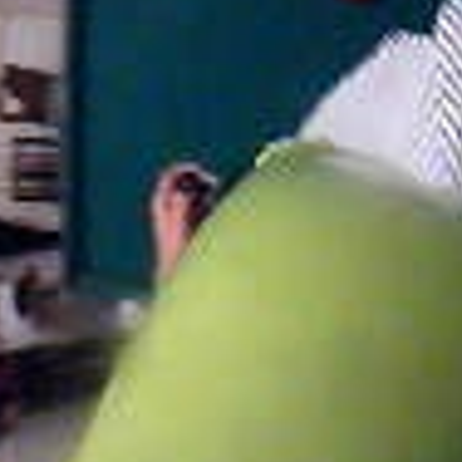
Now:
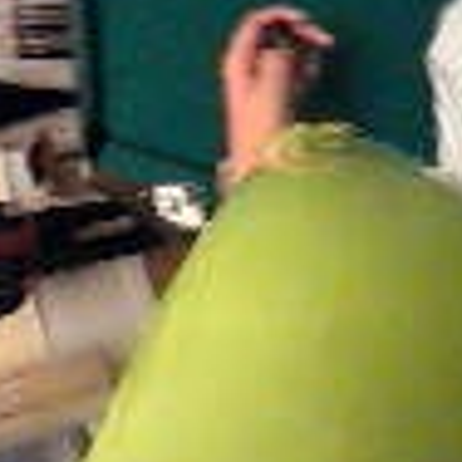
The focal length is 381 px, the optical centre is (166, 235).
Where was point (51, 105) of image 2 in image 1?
[40, 244]
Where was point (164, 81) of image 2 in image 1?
[129, 218]
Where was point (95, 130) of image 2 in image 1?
[75, 259]
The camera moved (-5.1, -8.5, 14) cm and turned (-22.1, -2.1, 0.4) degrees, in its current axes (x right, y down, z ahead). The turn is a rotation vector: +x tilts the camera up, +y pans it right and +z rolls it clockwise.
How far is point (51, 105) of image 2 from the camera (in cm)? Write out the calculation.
Same point in image 1: (40, 244)
Lens distortion: too large to triangulate
Depth by eye ≈ 267.8 cm
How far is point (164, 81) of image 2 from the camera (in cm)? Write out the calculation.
Same point in image 1: (129, 218)
Lens distortion: too large to triangulate
Depth by eye ≈ 65.6 cm
